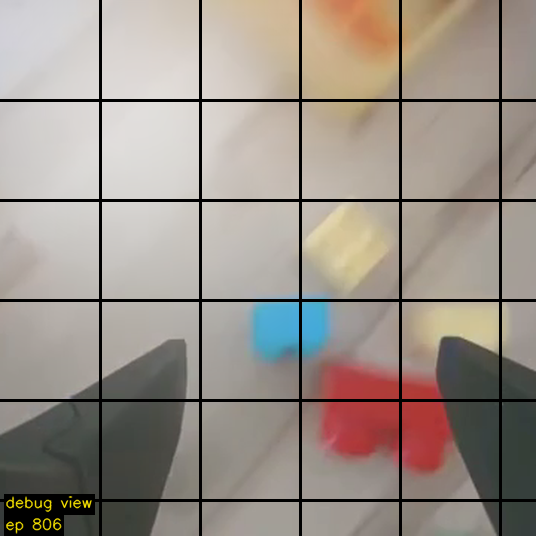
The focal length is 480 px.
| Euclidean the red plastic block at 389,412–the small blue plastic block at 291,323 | 0.06 m |
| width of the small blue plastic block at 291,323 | 0.03 m |
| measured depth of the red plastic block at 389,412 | 0.20 m |
